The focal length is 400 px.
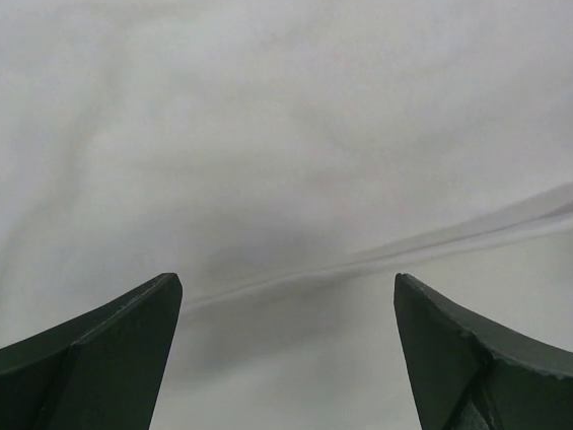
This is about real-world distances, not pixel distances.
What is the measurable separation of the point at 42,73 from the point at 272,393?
0.174 m

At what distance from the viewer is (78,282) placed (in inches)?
6.92

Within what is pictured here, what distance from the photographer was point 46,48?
0.171m

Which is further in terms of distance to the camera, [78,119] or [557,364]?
[78,119]

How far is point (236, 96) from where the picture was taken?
18.0 cm

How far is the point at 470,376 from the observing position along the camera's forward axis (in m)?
0.080

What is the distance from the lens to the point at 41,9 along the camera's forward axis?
0.170 meters

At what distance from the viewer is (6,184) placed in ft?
0.562

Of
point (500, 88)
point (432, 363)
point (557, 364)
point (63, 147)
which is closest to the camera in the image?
point (557, 364)

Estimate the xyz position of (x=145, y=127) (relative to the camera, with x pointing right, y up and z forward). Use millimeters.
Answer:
(-62, 38, 176)

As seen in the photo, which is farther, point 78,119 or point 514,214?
point 514,214

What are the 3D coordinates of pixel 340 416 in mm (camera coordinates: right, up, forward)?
(26, -98, 191)

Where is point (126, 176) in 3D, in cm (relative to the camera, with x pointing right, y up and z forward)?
(-7.0, 1.7, 17.6)

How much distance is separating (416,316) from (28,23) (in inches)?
7.53

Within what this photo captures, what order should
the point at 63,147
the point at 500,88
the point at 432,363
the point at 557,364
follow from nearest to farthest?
the point at 557,364, the point at 432,363, the point at 63,147, the point at 500,88

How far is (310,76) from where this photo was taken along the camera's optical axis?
0.183 metres

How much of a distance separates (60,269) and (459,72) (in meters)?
0.207

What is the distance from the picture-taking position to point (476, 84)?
19.2cm

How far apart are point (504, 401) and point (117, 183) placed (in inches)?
6.44

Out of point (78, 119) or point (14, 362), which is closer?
point (14, 362)

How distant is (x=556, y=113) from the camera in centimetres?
19.8

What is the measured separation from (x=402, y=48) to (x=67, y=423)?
190 millimetres

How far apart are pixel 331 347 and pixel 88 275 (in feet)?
0.376
